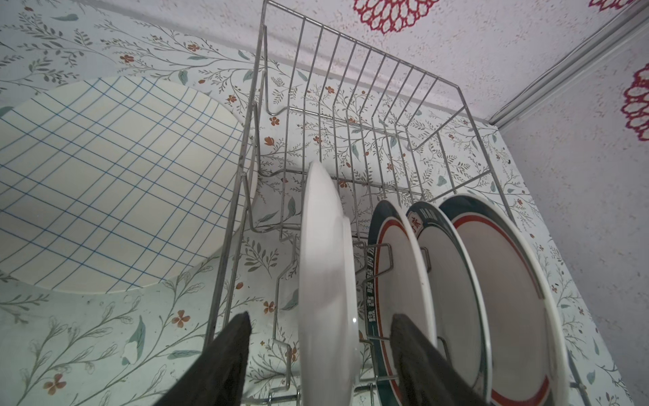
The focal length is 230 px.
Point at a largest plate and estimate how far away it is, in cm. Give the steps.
Position in the image: (120, 151)
Endpoints: (121, 76), (121, 290)
Size in the image = 290 - 76 = 214 px
True size ≈ 24.8 cm
Distance = focal length * true size / size in the image = 230 * 24.8 / 214 = 26.7 cm
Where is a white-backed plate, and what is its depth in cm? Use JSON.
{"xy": [328, 312], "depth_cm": 9.9}
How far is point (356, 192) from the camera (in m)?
0.355
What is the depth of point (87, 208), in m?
0.226
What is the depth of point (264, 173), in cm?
31.5
